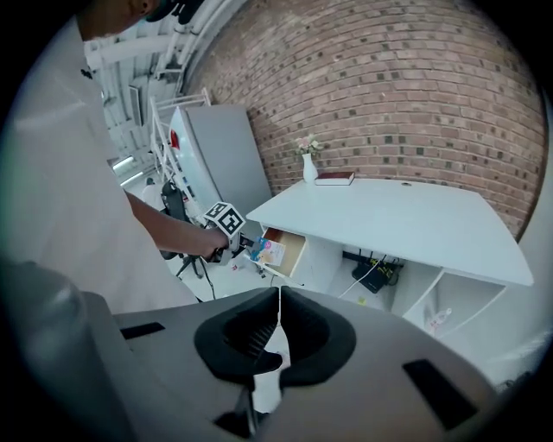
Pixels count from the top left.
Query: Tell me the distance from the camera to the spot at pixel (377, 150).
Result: 0.636 m or so.
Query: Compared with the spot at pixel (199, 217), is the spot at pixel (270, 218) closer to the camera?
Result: Yes
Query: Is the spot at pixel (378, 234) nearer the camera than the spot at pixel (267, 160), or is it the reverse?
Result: The spot at pixel (378, 234).
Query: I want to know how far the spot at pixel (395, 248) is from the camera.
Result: Approximately 0.303 m.
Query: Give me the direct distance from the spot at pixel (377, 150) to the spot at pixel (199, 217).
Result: I get 1.823 m.
